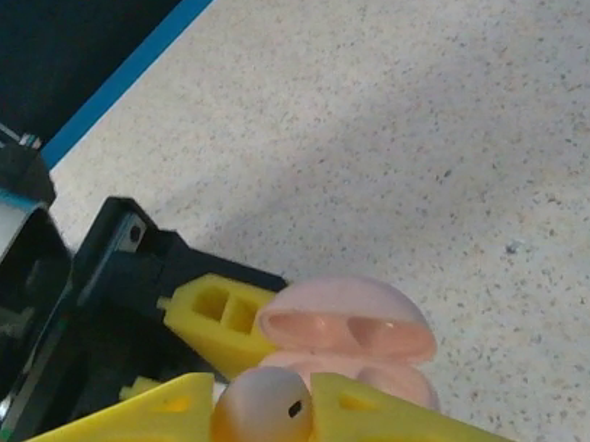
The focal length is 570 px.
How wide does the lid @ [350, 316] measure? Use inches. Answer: about 0.8 inches
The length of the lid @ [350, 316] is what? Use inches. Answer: about 1.6 inches
